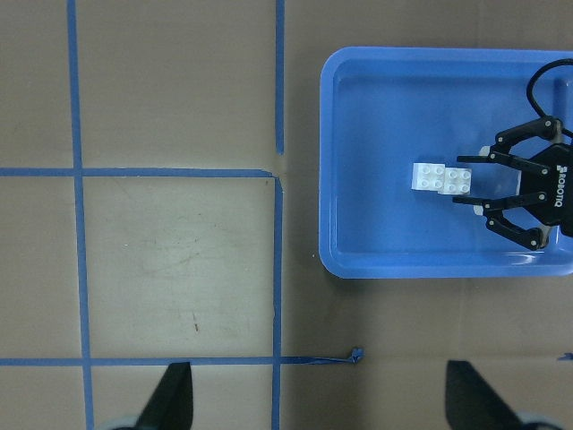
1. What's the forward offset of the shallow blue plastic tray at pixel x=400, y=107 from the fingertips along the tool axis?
14.3 inches
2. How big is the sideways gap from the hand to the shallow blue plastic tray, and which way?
right 4.7 inches
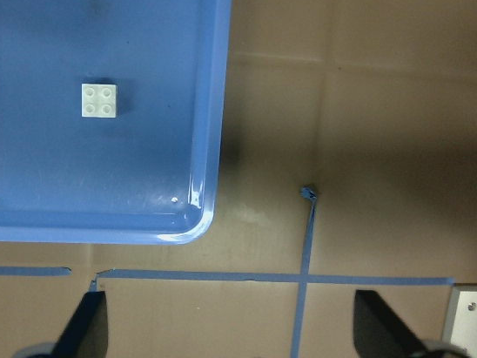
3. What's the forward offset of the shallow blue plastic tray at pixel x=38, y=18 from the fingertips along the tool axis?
9.8 inches
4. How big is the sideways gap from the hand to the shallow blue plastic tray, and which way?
left 6.8 inches
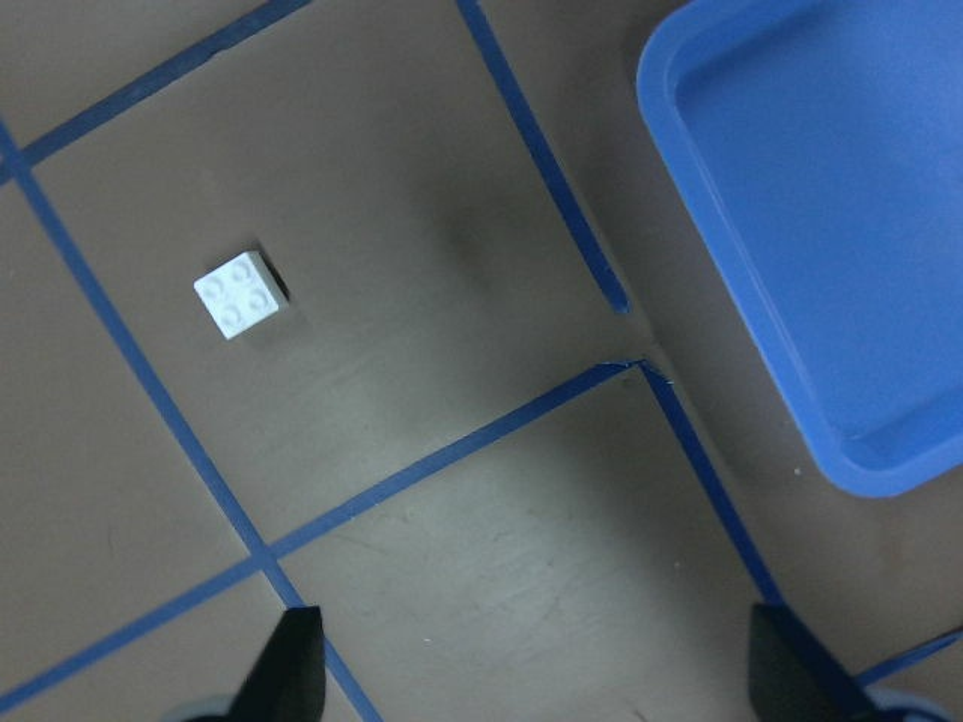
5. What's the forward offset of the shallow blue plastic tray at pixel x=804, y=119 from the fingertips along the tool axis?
8.4 inches
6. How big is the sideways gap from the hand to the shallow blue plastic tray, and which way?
right 5.8 inches
